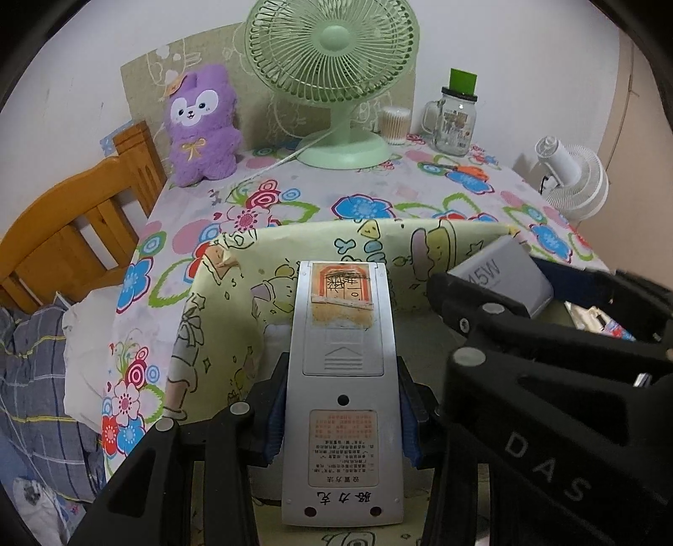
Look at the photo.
Measure how much further back the spot at pixel <263, 130> is relative to the spot at pixel <127, 279>. Measure in m.
The spot at pixel <263, 130> is farther by 0.184 meters.
Measure how much further back the spot at pixel <514, 199> is relative to the spot at pixel <470, 225>. Measure in m.
The spot at pixel <514, 199> is farther by 0.205 meters.
Measure how much further back the spot at pixel <230, 189> is relative to the spot at pixel <210, 264>. Measure in m.
The spot at pixel <230, 189> is farther by 0.229 meters.
Give the 3D distance separating the spot at pixel <208, 105> and the spot at pixel <230, 189>. Measure in m.
Close to 0.160 meters.
How far into the scene is the spot at pixel <208, 105>, counting from the camera in m?
0.293 meters or so.
How far would I have to move to get from the spot at pixel <470, 225> to the spot at pixel <263, 130> in a straight line in m?
Estimated: 0.469 meters.
